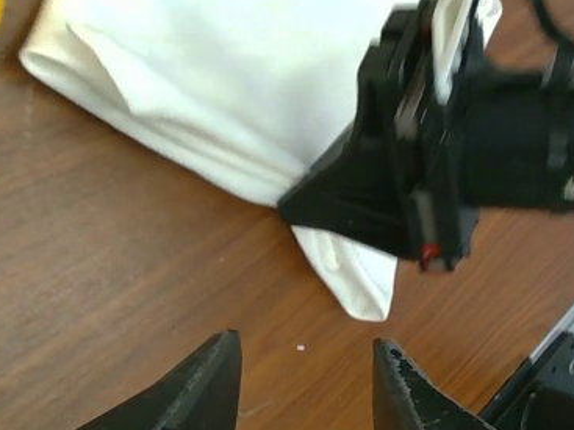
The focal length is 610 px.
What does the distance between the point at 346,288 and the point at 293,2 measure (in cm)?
16.1

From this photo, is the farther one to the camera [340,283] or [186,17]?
[340,283]

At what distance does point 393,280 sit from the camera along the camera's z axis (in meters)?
0.37

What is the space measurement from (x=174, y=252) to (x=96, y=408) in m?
0.08

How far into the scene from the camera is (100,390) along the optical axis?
0.27 meters

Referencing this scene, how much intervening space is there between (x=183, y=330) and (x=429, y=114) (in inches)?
6.36

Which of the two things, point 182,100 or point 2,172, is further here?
point 182,100

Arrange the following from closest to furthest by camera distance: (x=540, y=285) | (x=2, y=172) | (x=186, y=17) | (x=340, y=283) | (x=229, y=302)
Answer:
1. (x=2, y=172)
2. (x=186, y=17)
3. (x=229, y=302)
4. (x=340, y=283)
5. (x=540, y=285)

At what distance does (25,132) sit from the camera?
250 mm

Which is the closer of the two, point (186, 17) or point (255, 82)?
point (186, 17)

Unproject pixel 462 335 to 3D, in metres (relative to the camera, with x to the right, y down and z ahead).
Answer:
(0.136, 0.094, 0.461)

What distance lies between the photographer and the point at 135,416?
92 mm

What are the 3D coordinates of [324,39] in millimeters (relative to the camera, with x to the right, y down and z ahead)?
(22, -99, 349)

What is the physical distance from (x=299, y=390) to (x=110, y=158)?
0.17m

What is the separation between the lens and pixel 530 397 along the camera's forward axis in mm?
510

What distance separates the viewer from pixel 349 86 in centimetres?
36.3

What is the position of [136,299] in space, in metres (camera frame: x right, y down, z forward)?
(-0.068, 0.039, 0.284)

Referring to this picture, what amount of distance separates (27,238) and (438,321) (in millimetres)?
294

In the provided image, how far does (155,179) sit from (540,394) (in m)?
0.40

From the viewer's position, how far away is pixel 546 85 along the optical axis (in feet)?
0.71

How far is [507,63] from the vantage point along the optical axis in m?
0.48

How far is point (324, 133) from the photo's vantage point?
0.35 meters

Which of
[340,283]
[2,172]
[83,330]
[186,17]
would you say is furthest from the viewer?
[340,283]
